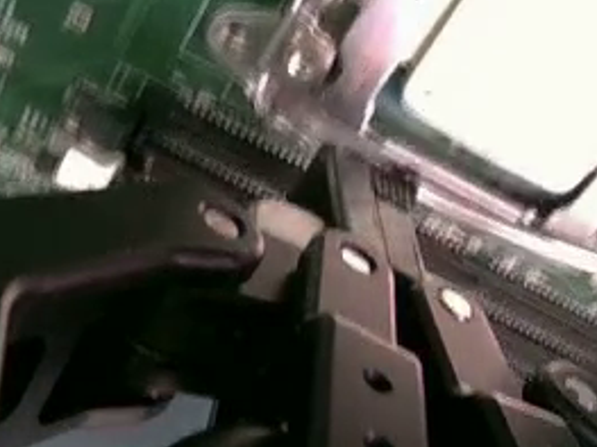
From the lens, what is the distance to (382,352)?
0.098 m

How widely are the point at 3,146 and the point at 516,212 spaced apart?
100mm

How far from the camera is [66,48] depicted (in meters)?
0.164

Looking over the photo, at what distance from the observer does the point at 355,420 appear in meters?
0.084

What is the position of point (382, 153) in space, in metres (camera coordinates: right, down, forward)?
(0.015, -0.013, 0.166)

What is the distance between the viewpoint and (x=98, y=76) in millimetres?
166

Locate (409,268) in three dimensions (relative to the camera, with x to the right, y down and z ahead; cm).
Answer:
(1.6, 0.7, 13.1)

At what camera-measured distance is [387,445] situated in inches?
3.33

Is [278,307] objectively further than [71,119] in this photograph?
No

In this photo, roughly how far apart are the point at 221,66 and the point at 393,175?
37 mm

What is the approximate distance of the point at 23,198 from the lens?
97 millimetres

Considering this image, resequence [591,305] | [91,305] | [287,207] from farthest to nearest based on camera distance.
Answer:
1. [591,305]
2. [287,207]
3. [91,305]

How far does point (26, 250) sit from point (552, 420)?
61 mm

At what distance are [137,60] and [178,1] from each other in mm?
14

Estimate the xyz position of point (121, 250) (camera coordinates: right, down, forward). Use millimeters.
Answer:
(-19, 3, 97)

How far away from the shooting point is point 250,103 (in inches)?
6.57

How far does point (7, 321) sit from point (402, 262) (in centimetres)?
6.6

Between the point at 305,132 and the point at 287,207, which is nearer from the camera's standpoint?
the point at 287,207

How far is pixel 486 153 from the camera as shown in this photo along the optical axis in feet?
0.528

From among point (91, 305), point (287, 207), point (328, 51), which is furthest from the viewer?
point (328, 51)

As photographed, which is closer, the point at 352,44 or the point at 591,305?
the point at 352,44

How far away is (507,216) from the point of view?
0.173 metres
